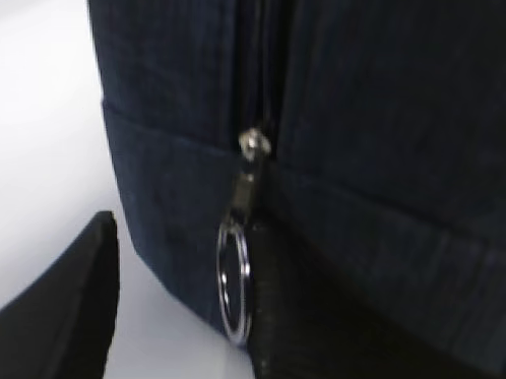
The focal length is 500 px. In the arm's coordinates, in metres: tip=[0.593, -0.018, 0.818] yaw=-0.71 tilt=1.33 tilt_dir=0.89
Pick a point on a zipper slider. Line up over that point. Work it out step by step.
Zipper slider: at (229, 238)
Going straight down, the gripper lands at: (198, 371)
Error right in the picture ≈ 0.013 m
Error up in the picture ≈ -0.001 m
Picture right, in the arm's axes = (cos(yaw), sin(yaw)) = (cos(-0.71), sin(-0.71)) = (0.758, -0.652)
Picture up, in the arm's axes = (-sin(yaw), cos(yaw)) = (0.652, 0.758)
Move = error right · picture right + error up · picture up = 0.013 · (0.758, -0.652) + (-0.001) · (0.652, 0.758) = (0.009, -0.009) m
Target = tip + move = (0.593, -0.018) + (0.009, -0.009) = (0.602, -0.027) m
Length of the move = √(0.009² + (-0.009)²) = 0.013 m
Lined up to begin with (within 0.02 m)? 0.013 < 0.02, so yes
